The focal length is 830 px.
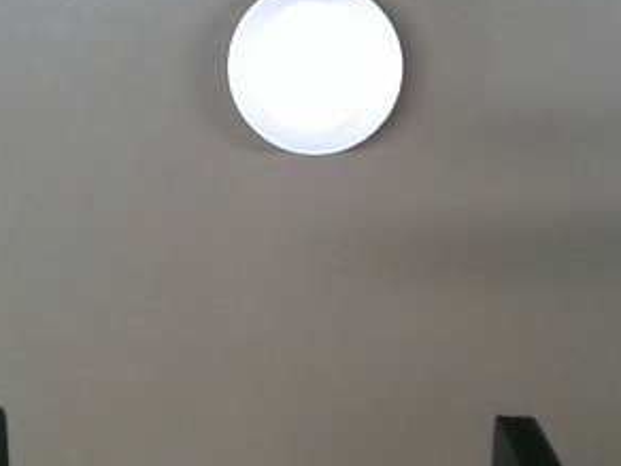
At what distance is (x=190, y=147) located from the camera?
0.61 m

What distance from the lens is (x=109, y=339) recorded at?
0.65 meters

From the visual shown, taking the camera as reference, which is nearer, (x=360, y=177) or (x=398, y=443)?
(x=360, y=177)

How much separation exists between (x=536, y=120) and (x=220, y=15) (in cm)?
24.6

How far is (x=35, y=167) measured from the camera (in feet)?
2.02

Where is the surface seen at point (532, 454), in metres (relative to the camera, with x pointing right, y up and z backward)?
(0.036, -0.035, -0.137)

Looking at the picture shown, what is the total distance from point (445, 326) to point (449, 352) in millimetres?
21

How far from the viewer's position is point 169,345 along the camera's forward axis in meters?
0.65

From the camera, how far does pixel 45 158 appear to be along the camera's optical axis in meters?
0.61

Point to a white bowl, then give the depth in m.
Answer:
(317,67), 0.590 m

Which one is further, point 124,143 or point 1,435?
point 124,143

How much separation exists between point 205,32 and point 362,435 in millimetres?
332

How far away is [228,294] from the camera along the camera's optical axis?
0.64 metres

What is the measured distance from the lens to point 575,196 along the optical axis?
2.029 feet

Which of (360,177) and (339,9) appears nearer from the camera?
(339,9)

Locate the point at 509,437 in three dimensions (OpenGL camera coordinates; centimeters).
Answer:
(3.5, -3.5, -14.9)

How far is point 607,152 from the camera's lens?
61.1 cm

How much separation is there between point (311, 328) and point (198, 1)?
0.26m
